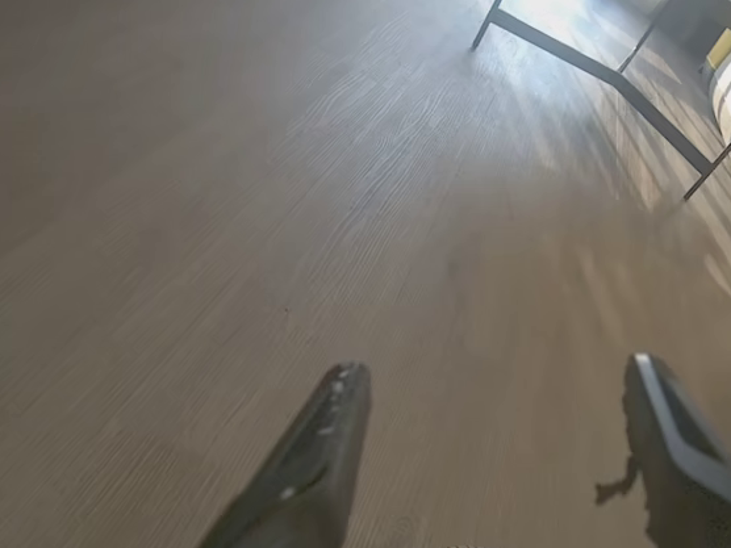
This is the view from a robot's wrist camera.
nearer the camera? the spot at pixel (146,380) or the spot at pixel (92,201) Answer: The spot at pixel (146,380).
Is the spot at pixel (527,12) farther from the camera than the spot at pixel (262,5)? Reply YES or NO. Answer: YES.
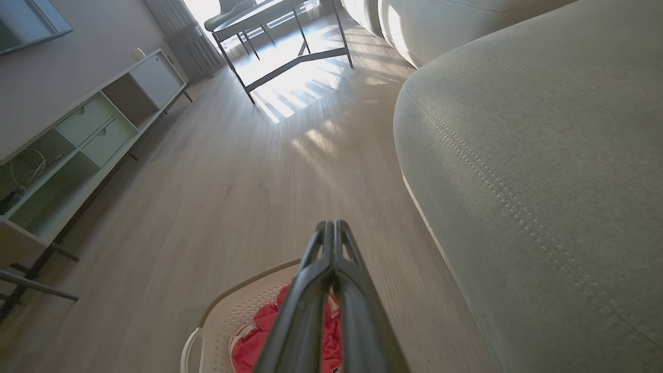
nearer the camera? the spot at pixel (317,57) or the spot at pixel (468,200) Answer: The spot at pixel (468,200).
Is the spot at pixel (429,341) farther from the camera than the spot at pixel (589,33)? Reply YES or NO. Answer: YES.
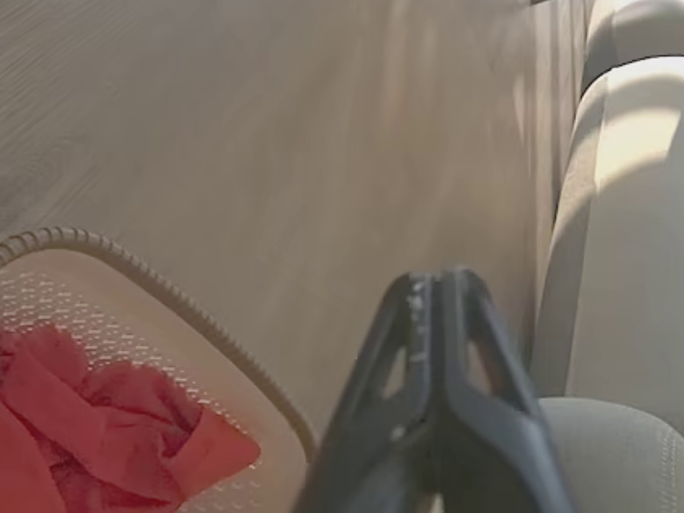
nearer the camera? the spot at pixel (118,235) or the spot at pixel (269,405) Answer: The spot at pixel (269,405).
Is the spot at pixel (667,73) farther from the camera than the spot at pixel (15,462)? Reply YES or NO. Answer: YES.
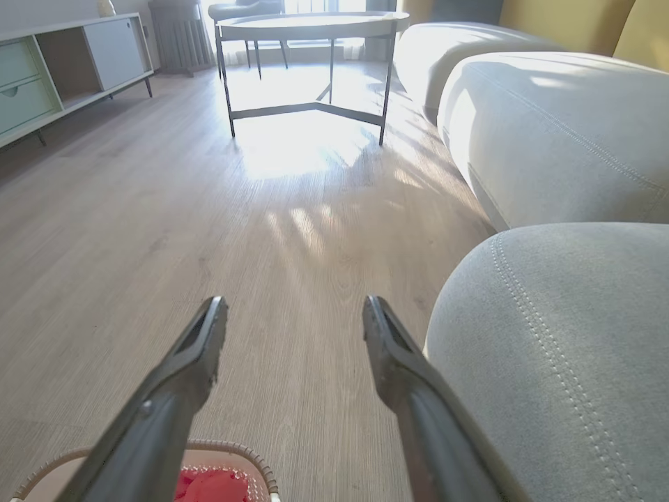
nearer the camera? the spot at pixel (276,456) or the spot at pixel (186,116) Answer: The spot at pixel (276,456).
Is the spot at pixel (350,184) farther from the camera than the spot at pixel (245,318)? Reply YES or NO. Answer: YES.
